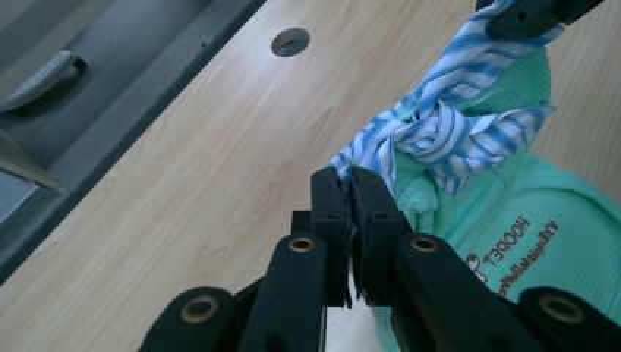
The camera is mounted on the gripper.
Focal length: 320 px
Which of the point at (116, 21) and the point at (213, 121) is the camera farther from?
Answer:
point at (116, 21)
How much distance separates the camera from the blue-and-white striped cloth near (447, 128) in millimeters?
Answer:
100
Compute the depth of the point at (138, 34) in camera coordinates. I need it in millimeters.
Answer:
1459
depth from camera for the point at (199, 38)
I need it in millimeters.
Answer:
1333
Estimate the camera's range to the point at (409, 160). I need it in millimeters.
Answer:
116
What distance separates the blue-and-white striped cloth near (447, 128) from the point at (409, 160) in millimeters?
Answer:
20
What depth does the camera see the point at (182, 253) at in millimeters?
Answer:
294
